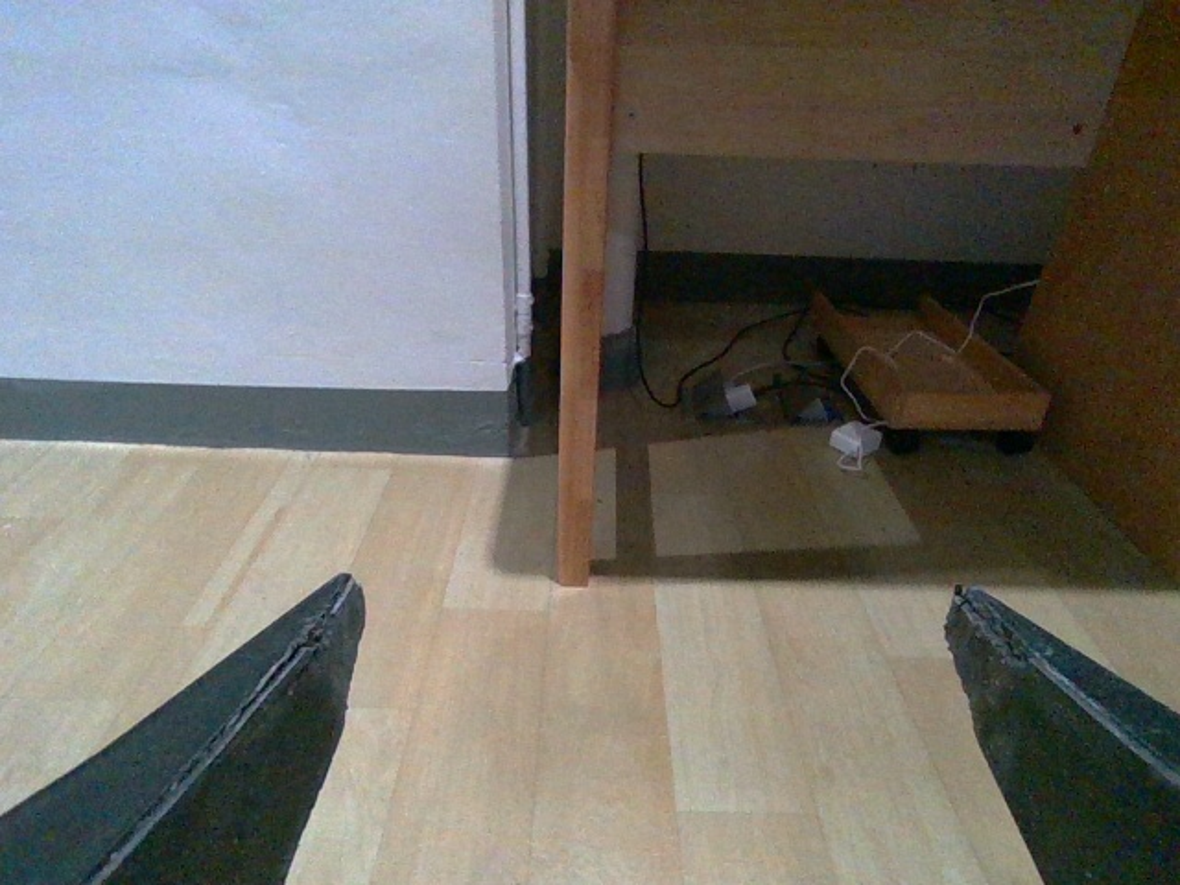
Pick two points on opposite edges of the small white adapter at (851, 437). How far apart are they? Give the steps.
Real size ≈ 6.7 cm
Endpoints: (835, 429), (875, 449)
Size in pixels = sqrt((875 - 835)^2 + (449 - 429)^2) = 45 px
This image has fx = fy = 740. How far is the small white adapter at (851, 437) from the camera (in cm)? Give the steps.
Depth = focal length * real size / size in pixels = 740 * 6.7 / 45 = 110.2 cm
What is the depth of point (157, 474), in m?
1.050
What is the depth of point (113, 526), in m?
0.954
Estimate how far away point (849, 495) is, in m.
1.054
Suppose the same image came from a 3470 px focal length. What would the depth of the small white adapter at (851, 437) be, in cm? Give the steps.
Depth = focal length * real size / size in pixels = 3470 * 6.7 / 45 = 516.6 cm
